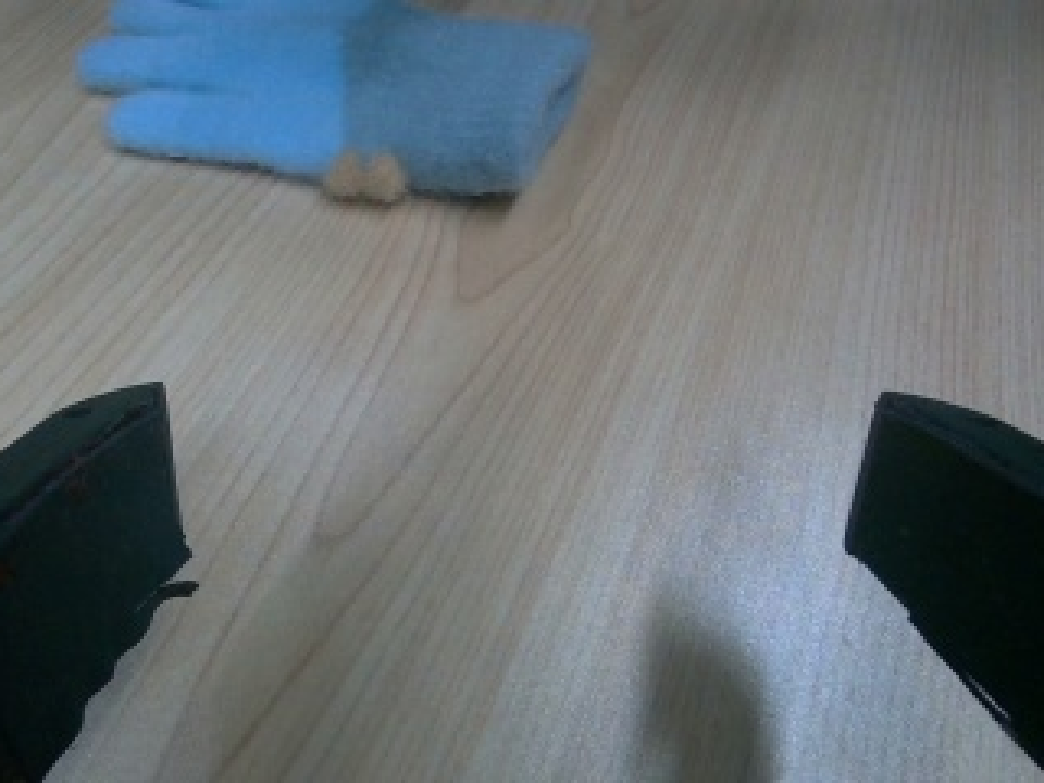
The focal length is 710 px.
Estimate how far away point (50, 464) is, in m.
0.066
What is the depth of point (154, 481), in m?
0.079
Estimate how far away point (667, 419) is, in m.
0.133
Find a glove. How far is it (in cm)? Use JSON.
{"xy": [373, 96], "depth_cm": 16.5}
